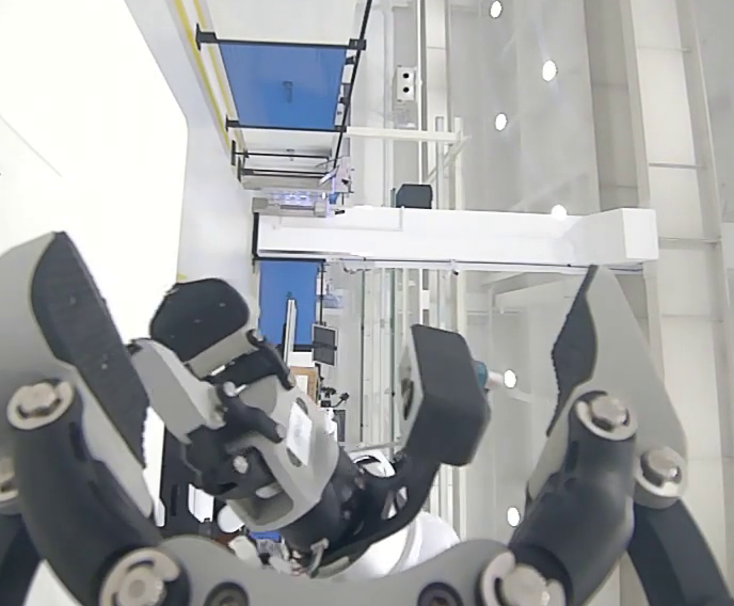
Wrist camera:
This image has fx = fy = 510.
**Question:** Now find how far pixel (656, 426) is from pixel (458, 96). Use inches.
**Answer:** 242.2 inches

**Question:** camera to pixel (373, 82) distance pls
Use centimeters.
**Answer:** 545.9 centimeters

